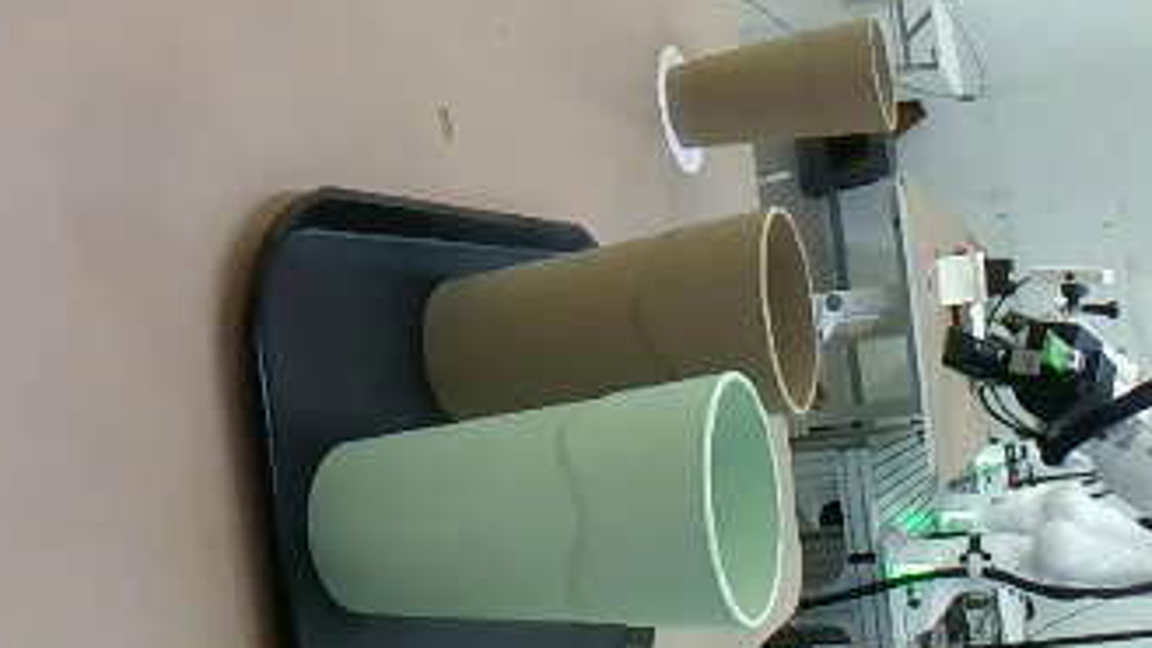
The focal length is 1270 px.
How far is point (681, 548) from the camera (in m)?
0.38
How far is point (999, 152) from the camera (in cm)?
496.0
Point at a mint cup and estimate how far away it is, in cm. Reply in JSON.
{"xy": [547, 513], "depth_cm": 39.8}
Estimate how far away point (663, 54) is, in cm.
96.1
